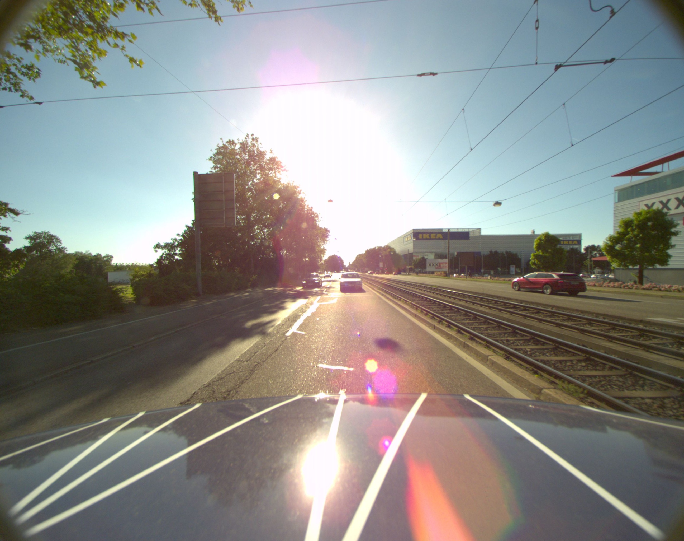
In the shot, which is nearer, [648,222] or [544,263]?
[648,222]

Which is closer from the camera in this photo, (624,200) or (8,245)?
(8,245)

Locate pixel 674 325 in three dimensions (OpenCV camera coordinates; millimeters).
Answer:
(10588, 1667, 7689)

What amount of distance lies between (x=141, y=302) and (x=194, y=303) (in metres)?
2.28

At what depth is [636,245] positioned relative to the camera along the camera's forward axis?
2077 cm

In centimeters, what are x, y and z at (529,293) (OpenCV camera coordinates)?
(1392, 150, 1792)

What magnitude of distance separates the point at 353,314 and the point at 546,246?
3599 cm

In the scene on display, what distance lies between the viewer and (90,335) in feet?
21.6

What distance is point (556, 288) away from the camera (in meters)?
15.6

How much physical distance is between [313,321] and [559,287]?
1649cm

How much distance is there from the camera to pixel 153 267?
20.6 m

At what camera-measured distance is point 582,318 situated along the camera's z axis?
28.7ft

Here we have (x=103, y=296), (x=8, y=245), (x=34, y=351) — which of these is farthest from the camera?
(x=8, y=245)

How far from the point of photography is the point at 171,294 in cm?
1229

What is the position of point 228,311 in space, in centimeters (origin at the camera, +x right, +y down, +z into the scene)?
(-499, 164, 1048)

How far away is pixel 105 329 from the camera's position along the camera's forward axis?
7335mm

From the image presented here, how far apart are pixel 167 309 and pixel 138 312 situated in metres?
1.03

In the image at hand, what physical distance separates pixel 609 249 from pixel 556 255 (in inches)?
392

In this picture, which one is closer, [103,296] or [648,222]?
[103,296]

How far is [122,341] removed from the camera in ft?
19.4

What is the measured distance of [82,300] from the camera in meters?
8.18

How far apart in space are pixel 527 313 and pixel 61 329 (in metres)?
16.5

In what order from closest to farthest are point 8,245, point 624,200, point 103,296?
1. point 103,296
2. point 8,245
3. point 624,200
